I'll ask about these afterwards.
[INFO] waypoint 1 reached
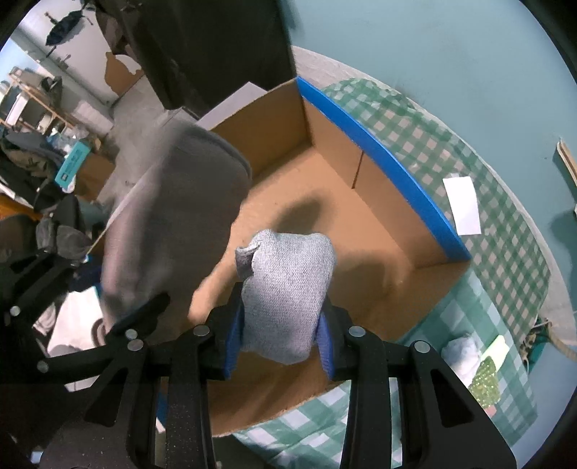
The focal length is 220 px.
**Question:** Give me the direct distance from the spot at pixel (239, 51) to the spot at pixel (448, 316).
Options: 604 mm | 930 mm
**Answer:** 930 mm

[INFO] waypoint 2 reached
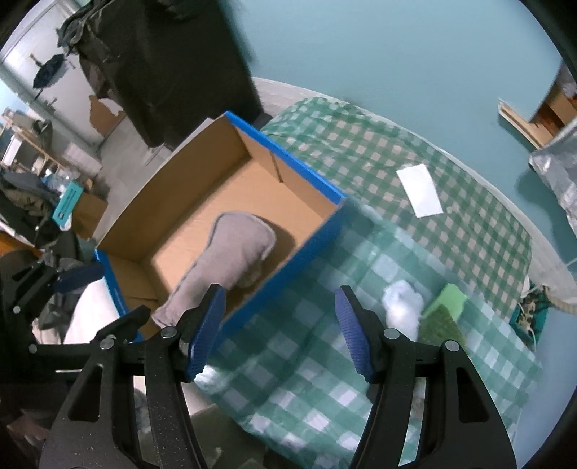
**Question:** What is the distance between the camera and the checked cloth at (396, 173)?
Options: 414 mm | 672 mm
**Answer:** 672 mm

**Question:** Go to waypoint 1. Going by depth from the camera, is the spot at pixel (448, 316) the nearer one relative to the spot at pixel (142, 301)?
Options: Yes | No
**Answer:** No

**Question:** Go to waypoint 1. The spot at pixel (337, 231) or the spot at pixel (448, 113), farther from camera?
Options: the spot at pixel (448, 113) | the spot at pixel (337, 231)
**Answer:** the spot at pixel (448, 113)

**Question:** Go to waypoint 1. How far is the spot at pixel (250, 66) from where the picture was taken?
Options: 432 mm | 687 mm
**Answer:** 687 mm

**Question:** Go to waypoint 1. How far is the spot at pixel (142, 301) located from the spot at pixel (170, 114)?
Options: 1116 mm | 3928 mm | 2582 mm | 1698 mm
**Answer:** 1698 mm

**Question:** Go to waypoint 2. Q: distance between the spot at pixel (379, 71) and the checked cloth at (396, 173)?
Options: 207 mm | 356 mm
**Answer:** 356 mm

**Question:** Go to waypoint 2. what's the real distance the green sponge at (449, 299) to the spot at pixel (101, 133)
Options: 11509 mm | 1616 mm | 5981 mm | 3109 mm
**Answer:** 3109 mm

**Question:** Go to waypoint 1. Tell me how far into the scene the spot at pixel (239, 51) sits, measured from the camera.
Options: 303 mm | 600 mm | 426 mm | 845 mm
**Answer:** 600 mm

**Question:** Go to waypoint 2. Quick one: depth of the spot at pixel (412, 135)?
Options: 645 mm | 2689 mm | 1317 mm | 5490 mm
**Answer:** 645 mm

